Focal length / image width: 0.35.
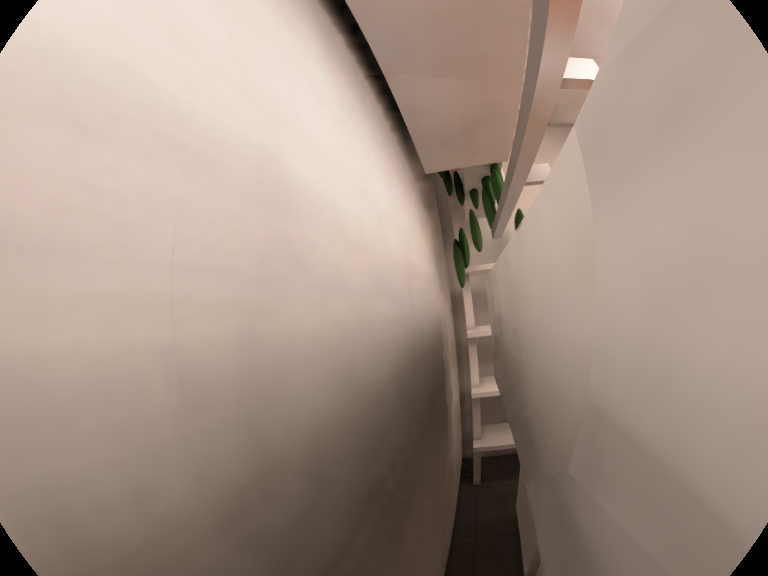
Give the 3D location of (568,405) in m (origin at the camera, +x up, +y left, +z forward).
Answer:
(-0.119, -0.187, 0.213)

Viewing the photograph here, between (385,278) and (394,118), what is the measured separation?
0.633 metres

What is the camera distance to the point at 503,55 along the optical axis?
0.409 metres

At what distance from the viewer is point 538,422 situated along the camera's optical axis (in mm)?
332

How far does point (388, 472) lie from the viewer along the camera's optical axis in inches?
12.52

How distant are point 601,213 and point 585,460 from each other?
0.199 metres

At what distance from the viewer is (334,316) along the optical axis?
250 mm

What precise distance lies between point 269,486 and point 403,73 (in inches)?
28.47

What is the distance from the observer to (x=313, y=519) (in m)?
0.153

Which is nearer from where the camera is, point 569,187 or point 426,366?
point 569,187

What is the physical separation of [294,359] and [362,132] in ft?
1.279

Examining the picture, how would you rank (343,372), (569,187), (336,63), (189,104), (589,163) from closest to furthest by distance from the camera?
(189,104) < (589,163) < (569,187) < (343,372) < (336,63)

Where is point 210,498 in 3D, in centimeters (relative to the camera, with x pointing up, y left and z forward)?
(-10.5, 8.6, 8.6)

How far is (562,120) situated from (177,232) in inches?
105.61

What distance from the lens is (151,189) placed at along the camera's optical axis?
8.6cm

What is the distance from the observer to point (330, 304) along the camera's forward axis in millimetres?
246

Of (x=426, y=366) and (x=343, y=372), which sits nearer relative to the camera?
(x=343, y=372)

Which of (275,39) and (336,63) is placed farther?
(336,63)

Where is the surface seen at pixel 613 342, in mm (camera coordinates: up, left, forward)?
(-36, -150, 130)

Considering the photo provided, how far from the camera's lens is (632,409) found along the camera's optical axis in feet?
0.326

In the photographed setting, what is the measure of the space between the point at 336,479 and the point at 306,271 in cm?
18.7

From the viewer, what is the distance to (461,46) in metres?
0.398

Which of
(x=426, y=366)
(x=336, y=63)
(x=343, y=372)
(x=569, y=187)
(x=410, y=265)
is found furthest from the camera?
(x=426, y=366)
